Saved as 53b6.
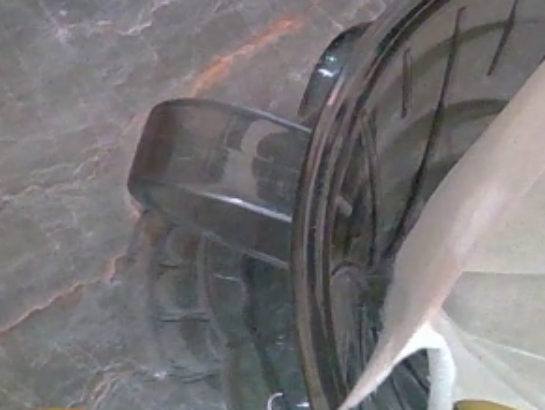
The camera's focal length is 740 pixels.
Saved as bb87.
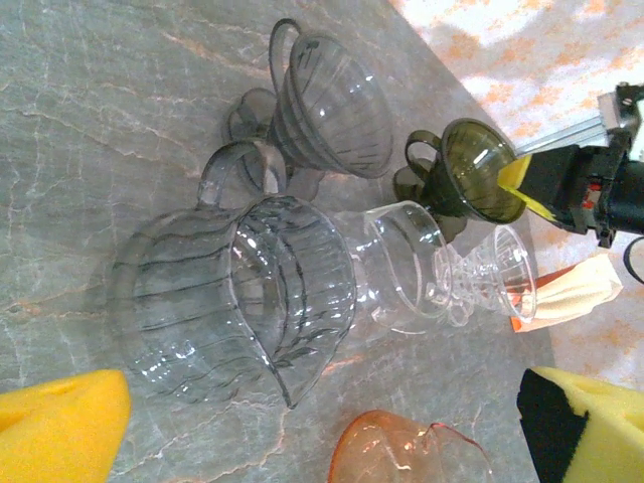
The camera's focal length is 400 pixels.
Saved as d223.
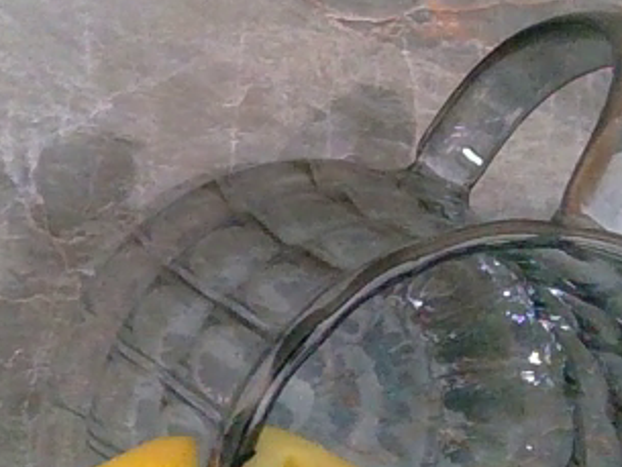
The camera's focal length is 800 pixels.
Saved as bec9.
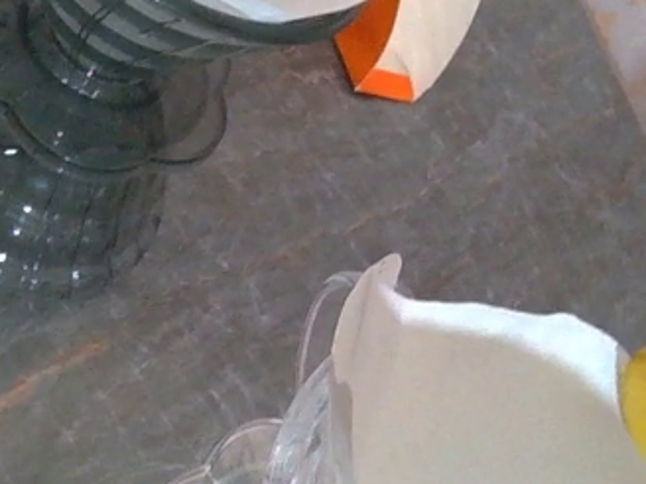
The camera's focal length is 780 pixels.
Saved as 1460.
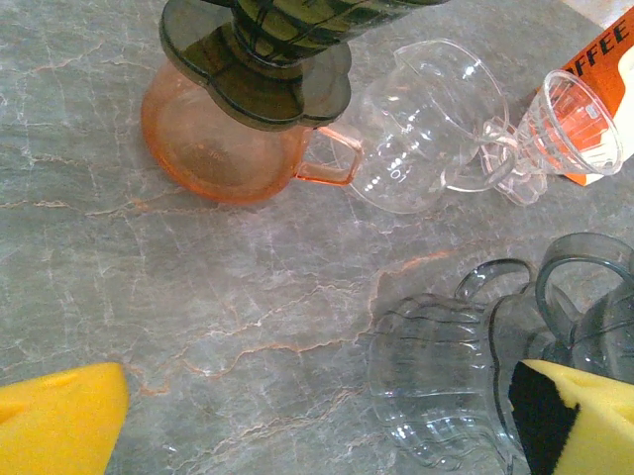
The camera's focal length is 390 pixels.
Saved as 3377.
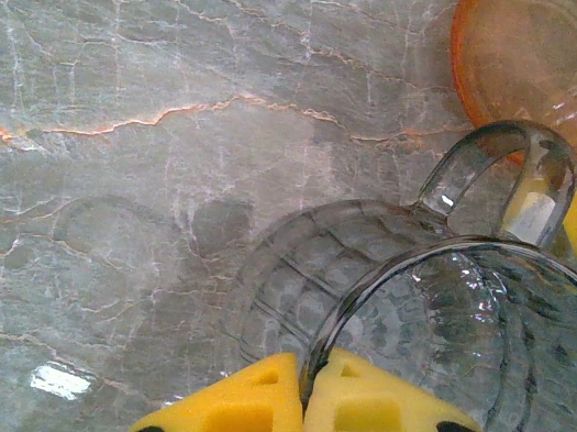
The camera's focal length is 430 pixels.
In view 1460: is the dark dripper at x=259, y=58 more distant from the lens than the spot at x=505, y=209 no
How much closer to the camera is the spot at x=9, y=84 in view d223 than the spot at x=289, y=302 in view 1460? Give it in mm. 85 mm
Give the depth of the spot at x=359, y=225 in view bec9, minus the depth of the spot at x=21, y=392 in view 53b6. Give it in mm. 192 mm
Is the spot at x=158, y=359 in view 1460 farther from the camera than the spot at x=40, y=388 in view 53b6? no
